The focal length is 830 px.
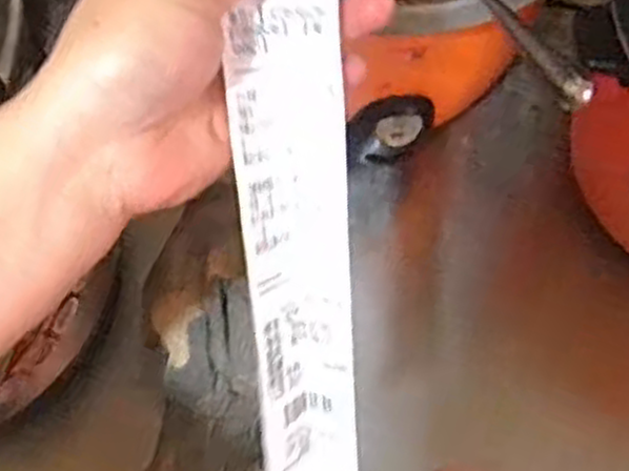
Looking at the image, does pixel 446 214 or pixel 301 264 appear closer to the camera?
pixel 301 264

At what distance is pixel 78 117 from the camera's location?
26.4cm

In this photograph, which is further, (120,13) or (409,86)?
(409,86)

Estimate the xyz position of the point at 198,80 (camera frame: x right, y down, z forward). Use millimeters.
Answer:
(-39, -53, 281)

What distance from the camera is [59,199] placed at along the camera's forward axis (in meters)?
0.267

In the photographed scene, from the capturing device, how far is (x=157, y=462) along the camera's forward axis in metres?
0.594

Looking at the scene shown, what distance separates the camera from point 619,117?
1.950ft

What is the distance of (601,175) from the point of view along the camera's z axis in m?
0.631

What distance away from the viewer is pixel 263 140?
32.6 centimetres

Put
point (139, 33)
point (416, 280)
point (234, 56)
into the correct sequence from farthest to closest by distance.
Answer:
point (416, 280)
point (234, 56)
point (139, 33)

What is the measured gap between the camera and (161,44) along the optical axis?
0.267 m

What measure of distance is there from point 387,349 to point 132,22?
1.624ft

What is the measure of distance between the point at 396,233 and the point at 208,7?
1.493 feet

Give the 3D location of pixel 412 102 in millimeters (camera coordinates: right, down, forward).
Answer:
(72, -97, 614)

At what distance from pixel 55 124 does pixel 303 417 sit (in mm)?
167

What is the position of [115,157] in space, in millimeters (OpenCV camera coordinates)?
(-66, -26, 270)

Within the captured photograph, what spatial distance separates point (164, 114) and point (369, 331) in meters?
0.468

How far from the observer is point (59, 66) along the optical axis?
10.65 inches

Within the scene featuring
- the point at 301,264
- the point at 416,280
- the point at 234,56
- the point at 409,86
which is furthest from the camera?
the point at 416,280

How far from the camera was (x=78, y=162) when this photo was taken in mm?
266

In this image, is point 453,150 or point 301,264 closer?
point 301,264

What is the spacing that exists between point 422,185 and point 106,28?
0.480m

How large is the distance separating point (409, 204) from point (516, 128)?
4.57 inches
